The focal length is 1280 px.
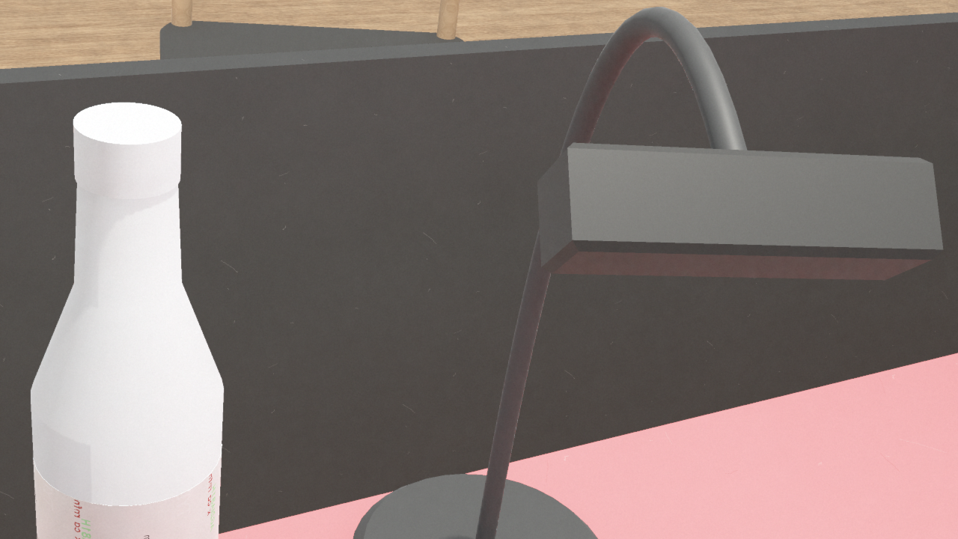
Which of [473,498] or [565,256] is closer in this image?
[565,256]

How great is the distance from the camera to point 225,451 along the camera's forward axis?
84.2cm

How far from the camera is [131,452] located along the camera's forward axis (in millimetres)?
389

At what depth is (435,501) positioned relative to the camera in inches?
22.46

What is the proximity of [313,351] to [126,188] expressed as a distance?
0.482 m

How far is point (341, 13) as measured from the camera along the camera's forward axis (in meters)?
3.359

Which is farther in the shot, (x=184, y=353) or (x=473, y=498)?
(x=473, y=498)

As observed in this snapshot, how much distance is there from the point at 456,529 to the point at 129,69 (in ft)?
1.030

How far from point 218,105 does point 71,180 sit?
0.295ft

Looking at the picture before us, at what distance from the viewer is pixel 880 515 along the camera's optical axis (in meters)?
0.633

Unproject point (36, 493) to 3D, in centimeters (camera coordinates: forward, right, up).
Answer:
(41.6, -14.4, -7.3)

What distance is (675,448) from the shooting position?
661mm

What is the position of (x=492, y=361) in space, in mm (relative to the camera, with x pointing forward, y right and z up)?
(923, 10, -67)

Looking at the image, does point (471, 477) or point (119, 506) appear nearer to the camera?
point (119, 506)

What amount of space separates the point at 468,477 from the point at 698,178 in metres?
0.327

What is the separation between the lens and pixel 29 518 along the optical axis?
2.596ft

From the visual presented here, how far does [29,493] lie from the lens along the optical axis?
0.782 metres
